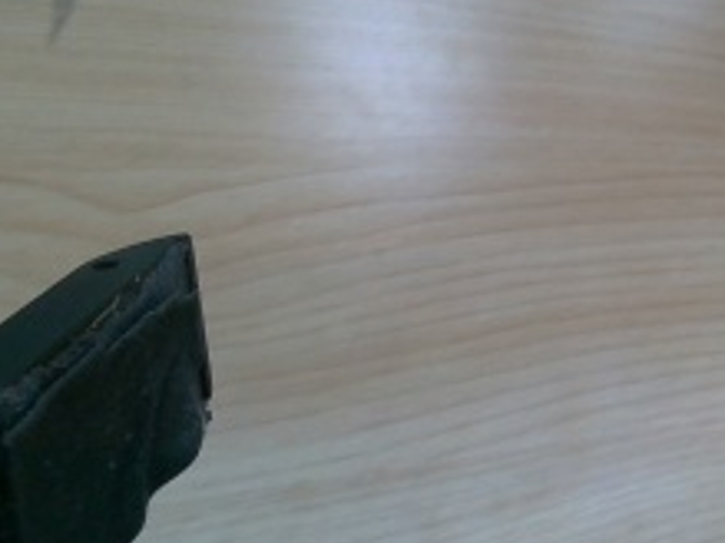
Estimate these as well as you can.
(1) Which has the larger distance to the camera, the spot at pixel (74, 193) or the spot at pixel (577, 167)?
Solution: spot at pixel (577, 167)
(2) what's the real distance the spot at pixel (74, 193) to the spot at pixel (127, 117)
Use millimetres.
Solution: 29
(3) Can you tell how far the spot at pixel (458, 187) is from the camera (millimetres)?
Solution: 200
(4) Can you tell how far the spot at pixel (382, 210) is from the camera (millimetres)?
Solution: 191
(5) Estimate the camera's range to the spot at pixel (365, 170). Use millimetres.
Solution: 199
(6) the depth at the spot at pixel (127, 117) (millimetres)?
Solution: 199
